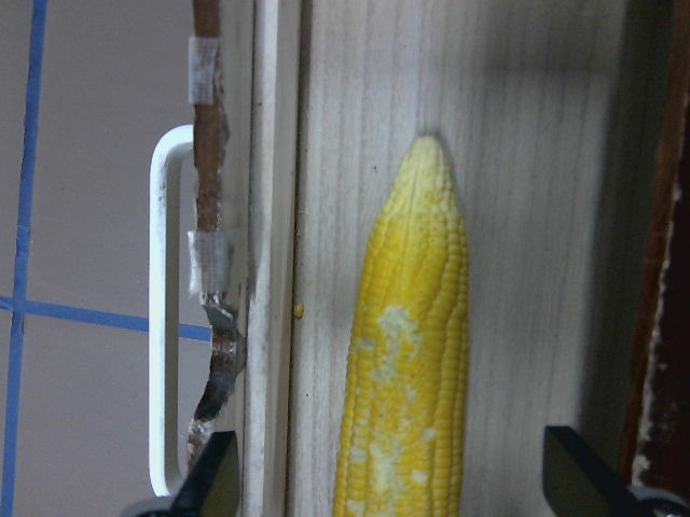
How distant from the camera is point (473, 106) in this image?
8.14 inches

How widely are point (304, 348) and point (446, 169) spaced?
0.100 meters

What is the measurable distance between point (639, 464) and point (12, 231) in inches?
16.37

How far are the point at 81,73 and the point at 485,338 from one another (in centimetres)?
32.8

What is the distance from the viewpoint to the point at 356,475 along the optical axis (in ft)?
0.611

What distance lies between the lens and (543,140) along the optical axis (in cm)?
20.7

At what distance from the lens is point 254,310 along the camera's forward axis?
19.0 cm

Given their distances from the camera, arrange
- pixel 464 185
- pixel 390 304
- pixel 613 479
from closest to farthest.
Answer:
pixel 613 479 → pixel 390 304 → pixel 464 185

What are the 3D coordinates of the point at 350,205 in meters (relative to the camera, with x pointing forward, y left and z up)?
(0.215, 0.001, 0.023)

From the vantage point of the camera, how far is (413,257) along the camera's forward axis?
7.15 inches

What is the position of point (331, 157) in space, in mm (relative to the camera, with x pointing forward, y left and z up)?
(213, 10, 43)

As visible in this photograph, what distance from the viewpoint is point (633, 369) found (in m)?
0.170

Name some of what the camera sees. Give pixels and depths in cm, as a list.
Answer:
- pale drawer floor (538, 214): 21.1 cm
- corn (416, 357): 18.0 cm

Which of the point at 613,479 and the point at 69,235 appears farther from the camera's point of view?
the point at 69,235

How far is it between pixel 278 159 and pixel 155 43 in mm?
222

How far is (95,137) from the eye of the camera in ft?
1.185

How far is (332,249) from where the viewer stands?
219mm

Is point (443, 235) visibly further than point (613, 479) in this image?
Yes
